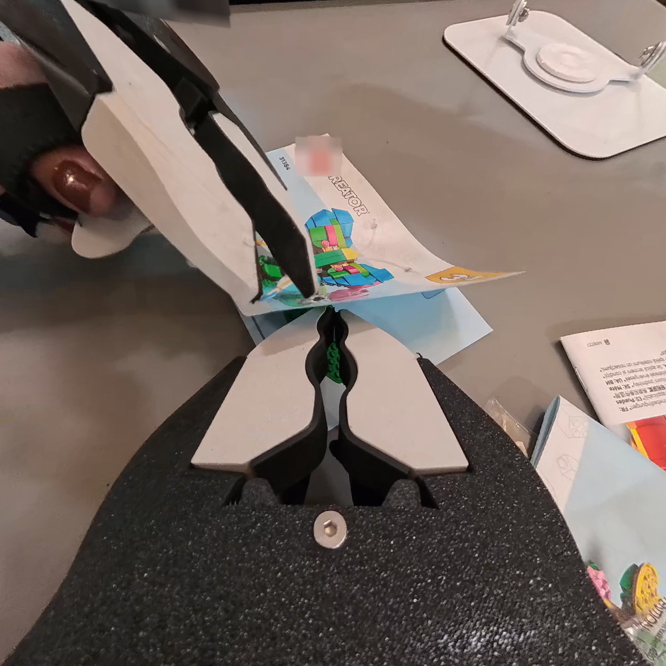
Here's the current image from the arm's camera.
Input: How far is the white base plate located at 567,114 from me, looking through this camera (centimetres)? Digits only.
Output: 26.0
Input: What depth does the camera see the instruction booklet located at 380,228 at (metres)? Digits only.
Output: 0.198
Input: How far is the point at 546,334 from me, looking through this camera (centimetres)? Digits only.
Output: 17.4
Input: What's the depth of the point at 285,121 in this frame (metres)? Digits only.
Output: 0.237
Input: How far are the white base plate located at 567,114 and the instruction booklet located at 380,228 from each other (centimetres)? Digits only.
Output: 23.1
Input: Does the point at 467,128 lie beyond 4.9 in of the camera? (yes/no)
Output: Yes.
